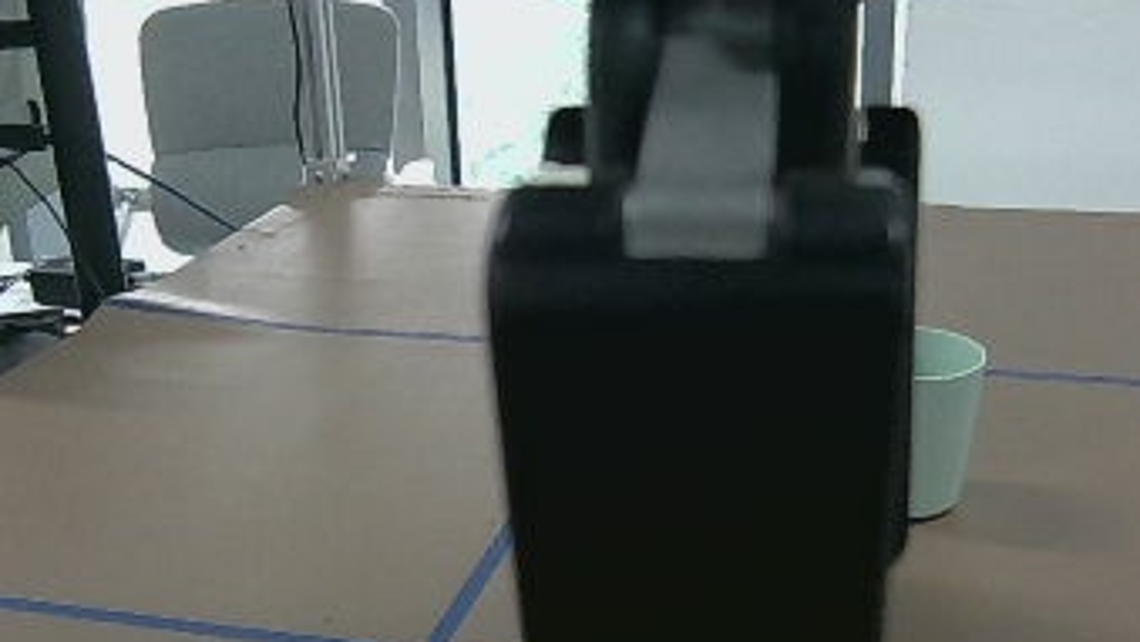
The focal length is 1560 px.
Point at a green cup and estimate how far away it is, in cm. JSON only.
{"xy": [946, 361], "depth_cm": 82.6}
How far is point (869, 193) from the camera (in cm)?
12.5
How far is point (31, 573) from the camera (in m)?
0.784
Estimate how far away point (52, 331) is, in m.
1.271
